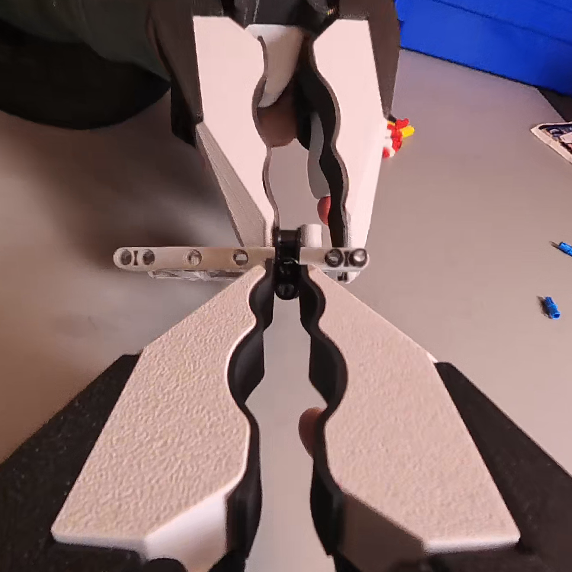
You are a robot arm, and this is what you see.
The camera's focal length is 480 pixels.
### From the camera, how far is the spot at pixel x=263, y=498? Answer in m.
~0.171 m

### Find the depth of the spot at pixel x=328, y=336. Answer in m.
~0.102 m

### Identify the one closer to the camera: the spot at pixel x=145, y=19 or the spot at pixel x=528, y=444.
the spot at pixel x=528, y=444

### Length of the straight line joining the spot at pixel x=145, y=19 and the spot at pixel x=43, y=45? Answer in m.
~0.104 m

